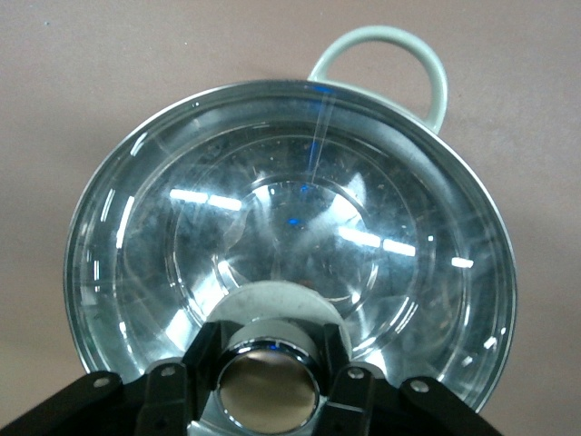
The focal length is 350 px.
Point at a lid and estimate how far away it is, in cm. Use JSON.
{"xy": [300, 228], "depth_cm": 22.7}
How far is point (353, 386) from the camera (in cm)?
10.8
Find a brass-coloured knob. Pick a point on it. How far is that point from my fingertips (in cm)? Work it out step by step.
Where the fingertips would meet: pixel (271, 355), depth ≈ 16.4 cm
Brass-coloured knob: pixel (268, 390), depth ≈ 13.5 cm
Ahead = object depth − fingertip depth = 13.5 − 16.4 = -2.9 cm
Right of the fingertips ≈ 0.1 cm
Down from the fingertips ≈ 0.3 cm
Distance = √(ahead² + right² + down²) = √((-2.9)² + 0.1² + 0.3²) = 2.9 cm
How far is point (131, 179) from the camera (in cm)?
18.9
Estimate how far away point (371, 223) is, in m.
0.22
